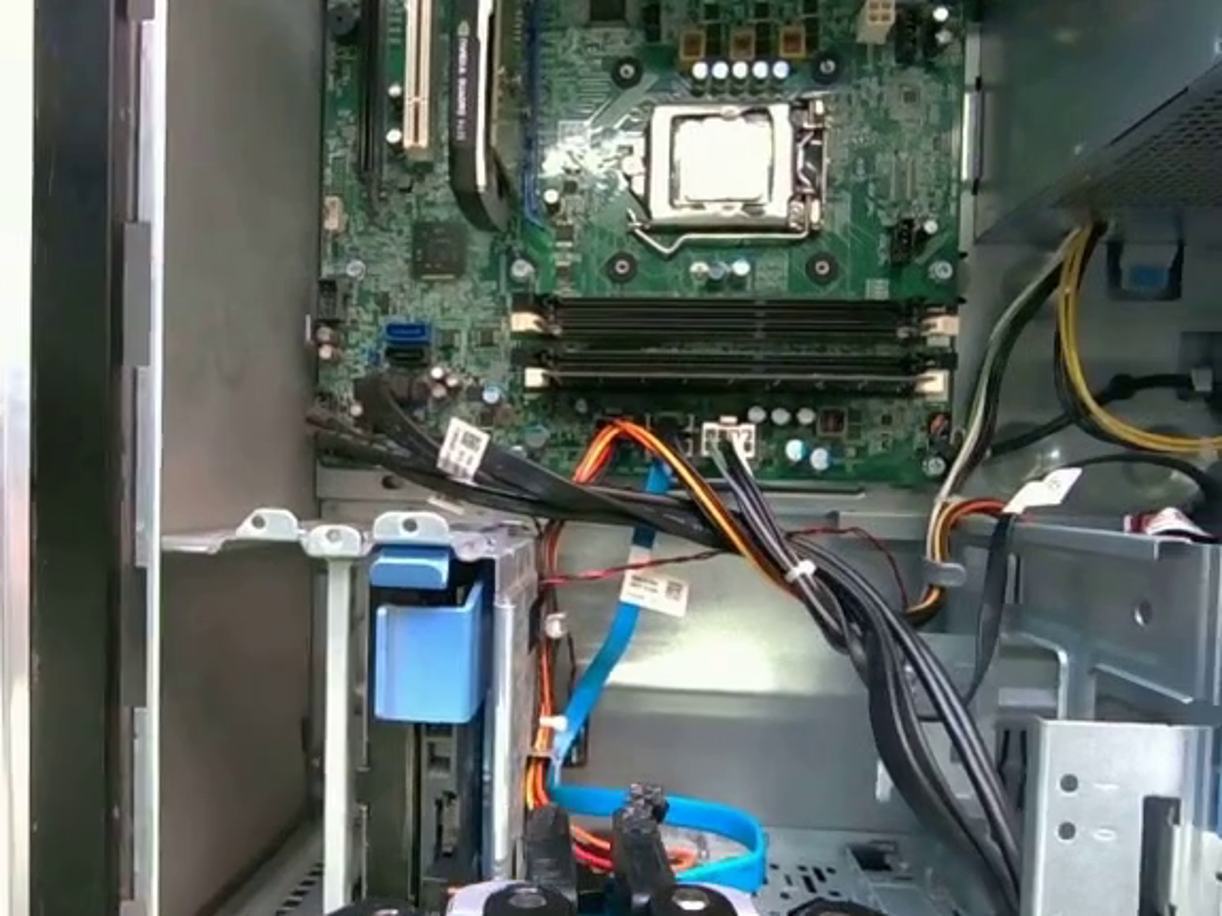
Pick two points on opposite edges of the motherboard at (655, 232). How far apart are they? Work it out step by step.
Actual size ≈ 24.2 cm
Edges: (321, 225), (958, 239)
Size in pixels = √((958 − 321)² + (239 − 225)²) = 637 px
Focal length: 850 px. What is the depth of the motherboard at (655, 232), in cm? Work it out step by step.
Distance from the camera = focal length × actual size / size in pixels = 850 × 24.2 / 637 = 32.3 cm
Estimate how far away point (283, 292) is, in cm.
30.8
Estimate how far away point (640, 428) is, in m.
0.288
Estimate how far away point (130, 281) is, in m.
0.184
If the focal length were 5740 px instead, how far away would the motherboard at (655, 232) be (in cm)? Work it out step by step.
Distance from the camera = focal length × actual size / size in pixels = 5740 × 24.2 / 637 = 218.1 cm
